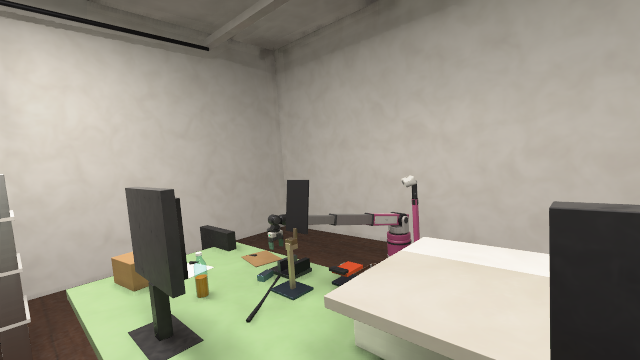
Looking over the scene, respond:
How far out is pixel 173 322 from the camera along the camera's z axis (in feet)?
4.721

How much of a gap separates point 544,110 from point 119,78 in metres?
5.823

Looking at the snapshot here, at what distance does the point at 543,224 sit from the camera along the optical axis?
3.576 m

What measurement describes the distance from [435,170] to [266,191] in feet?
11.774

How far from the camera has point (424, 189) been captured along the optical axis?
4551 mm

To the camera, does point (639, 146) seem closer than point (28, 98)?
Yes

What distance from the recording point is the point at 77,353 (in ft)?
8.415

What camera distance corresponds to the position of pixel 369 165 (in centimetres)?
518.9

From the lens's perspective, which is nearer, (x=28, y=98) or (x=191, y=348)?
(x=191, y=348)

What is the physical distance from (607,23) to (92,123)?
6405 mm

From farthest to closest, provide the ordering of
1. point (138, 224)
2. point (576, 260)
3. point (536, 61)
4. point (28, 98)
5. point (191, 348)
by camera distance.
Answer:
point (28, 98)
point (536, 61)
point (138, 224)
point (191, 348)
point (576, 260)

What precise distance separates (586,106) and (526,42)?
3.263 ft

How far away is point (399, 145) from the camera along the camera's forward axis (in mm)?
4757

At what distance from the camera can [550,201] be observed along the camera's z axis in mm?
3506

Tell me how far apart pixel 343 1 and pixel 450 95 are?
7.493 ft

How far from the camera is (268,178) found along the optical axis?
6499 millimetres

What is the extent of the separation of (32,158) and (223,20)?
11.279ft

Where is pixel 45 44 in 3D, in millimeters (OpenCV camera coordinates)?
(-3607, -1781, 3853)

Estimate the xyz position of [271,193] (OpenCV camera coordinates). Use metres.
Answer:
(-1.085, 0.302, 6.561)

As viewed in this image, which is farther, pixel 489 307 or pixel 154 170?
pixel 154 170

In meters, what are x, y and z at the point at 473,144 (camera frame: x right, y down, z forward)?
(2.100, -0.486, 4.010)

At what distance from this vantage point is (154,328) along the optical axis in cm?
131.8

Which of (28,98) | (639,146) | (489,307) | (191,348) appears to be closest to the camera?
(489,307)
